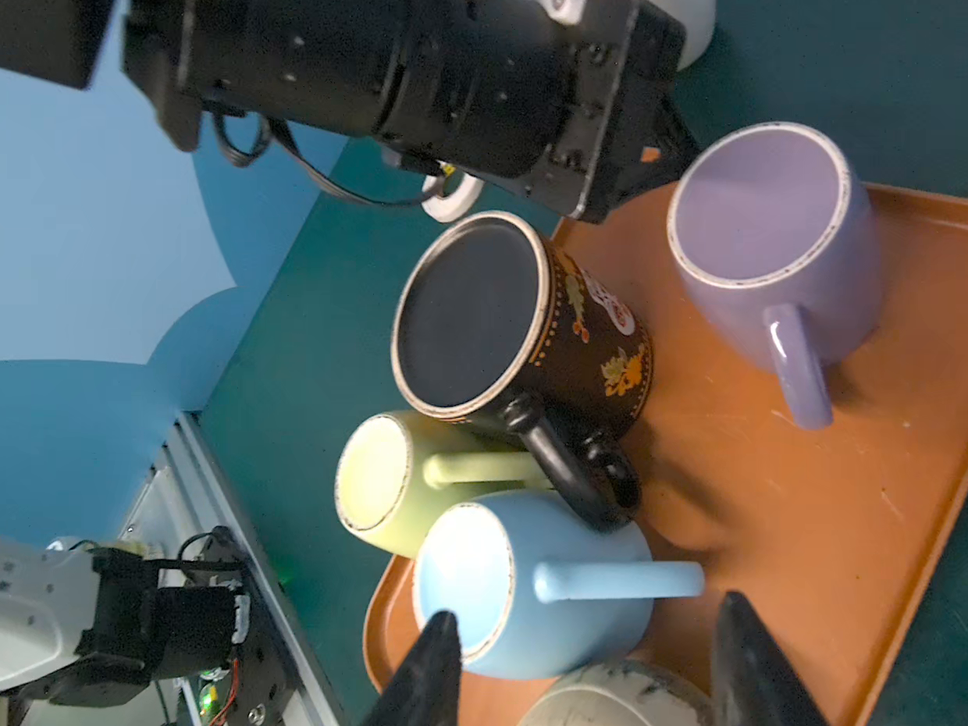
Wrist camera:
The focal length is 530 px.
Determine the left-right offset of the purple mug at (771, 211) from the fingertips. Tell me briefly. Maybe 8.5 centimetres to the right.
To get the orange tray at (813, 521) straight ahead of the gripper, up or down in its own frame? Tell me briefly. The gripper should go down.
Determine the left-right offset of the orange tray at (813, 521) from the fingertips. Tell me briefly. Maybe 11.9 centimetres to the right.
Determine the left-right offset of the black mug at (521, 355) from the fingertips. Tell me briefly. Maybe 1.7 centimetres to the left.
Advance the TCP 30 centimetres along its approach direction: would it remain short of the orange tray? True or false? false
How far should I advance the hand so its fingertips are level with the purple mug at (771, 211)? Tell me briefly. 15.0 centimetres along the approach axis.
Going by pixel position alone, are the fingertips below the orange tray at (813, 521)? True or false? True.
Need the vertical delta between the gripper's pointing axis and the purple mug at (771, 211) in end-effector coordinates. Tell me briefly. Around 3.7 centimetres up, I think.
